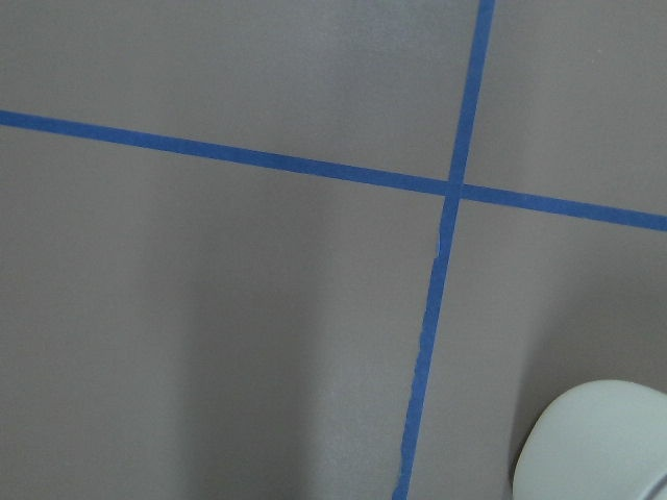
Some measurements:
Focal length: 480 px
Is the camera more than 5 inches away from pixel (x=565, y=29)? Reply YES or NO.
YES
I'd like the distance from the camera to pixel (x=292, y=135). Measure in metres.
It's roughly 0.323 metres from the lens.
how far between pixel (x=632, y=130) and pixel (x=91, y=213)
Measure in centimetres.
It comes to 36.6 centimetres.
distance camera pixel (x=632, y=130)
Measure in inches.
Approximately 12.4 inches.
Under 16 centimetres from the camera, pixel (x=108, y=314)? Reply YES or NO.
NO
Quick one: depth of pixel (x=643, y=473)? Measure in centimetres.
That's 23.3 centimetres.
